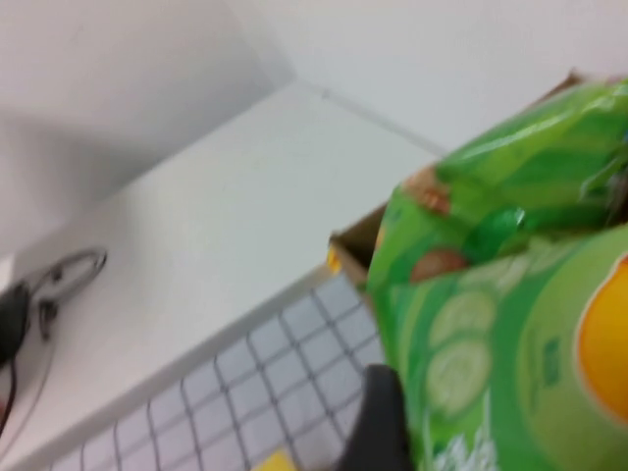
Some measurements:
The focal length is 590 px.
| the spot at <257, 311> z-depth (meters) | 0.64 |
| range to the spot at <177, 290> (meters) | 0.74 |
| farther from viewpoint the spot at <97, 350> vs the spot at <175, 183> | spot at <175, 183> |
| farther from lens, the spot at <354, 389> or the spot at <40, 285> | spot at <40, 285> |
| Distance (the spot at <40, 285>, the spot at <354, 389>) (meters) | 0.66 |
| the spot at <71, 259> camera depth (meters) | 0.97 |
